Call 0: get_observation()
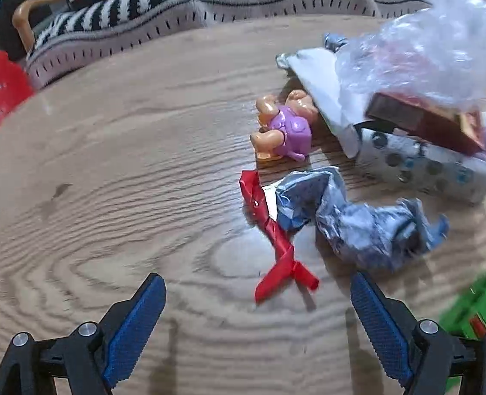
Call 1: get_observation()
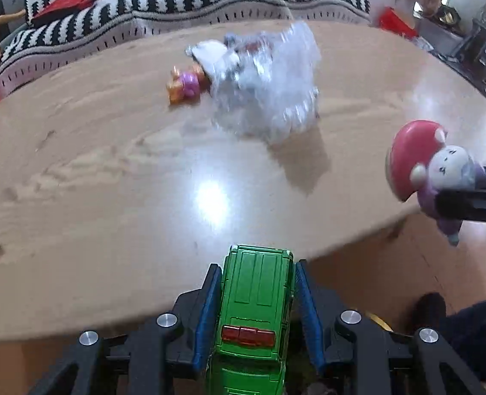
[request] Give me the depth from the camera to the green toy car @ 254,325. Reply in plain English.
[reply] The depth is 94 mm.
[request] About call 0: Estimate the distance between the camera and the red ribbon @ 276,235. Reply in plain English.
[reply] It's about 146 mm away.
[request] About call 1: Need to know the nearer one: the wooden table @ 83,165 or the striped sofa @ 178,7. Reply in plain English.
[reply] Going with the wooden table.
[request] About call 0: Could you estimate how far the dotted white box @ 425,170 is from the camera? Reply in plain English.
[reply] About 141 mm.
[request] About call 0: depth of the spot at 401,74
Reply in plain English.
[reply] Around 109 mm.
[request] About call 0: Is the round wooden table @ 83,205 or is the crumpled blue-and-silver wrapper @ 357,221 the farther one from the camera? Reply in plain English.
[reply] I think the round wooden table.
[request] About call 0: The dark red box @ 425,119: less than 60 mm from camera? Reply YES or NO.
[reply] NO
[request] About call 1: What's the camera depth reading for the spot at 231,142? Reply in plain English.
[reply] Its depth is about 255 mm.
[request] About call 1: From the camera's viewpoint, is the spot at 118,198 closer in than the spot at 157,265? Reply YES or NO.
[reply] NO
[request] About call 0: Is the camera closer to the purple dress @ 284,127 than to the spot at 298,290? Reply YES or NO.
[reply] NO
